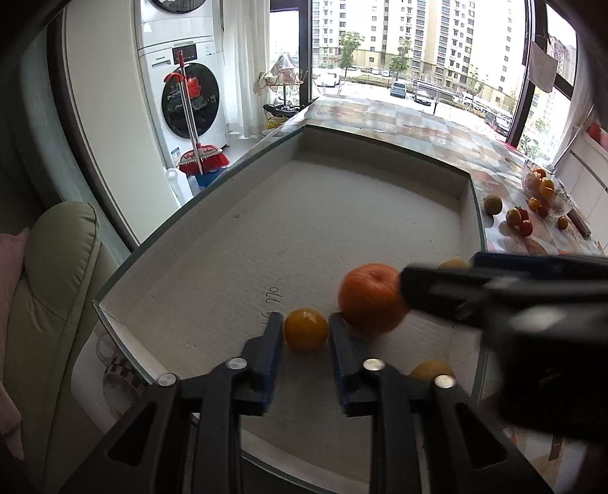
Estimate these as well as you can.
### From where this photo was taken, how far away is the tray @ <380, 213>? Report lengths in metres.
0.198

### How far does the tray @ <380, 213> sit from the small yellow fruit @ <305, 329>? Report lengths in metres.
0.134

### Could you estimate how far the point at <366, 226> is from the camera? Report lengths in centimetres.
18.6

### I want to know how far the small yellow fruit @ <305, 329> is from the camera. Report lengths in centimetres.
10.7

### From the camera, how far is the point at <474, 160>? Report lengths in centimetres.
30.9

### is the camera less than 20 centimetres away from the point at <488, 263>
yes

